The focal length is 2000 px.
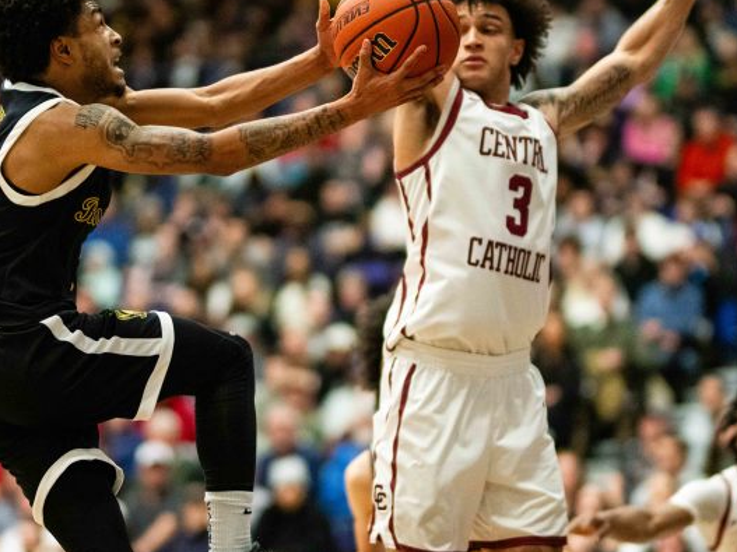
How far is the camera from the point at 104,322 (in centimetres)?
578

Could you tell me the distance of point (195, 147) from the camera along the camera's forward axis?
567cm

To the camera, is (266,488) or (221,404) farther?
(266,488)

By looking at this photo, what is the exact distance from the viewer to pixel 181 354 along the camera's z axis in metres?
5.83

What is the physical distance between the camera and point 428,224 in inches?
253

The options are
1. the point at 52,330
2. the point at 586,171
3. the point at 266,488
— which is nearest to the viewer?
the point at 52,330

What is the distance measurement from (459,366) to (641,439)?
27.0 feet

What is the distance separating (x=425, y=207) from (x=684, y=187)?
11.0 m

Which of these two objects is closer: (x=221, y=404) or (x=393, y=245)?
(x=221, y=404)

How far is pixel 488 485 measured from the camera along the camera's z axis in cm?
632

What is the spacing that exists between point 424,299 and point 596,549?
608cm

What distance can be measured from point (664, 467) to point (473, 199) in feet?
24.4

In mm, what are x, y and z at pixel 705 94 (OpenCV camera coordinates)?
(3003, -1619, 17972)

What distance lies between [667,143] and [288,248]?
11.4 ft

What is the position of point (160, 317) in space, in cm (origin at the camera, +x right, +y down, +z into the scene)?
(-62, 12, 592)

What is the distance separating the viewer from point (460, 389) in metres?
6.30

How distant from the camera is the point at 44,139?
572 centimetres

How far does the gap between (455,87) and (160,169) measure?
1.29 metres

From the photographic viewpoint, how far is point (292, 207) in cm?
1849

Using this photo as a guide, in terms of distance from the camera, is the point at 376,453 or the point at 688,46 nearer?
the point at 376,453

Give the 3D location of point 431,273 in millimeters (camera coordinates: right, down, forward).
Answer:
(200, -9, 6387)

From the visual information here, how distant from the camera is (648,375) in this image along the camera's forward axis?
49.9ft

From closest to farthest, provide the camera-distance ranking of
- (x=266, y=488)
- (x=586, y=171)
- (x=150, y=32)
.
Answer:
1. (x=266, y=488)
2. (x=586, y=171)
3. (x=150, y=32)
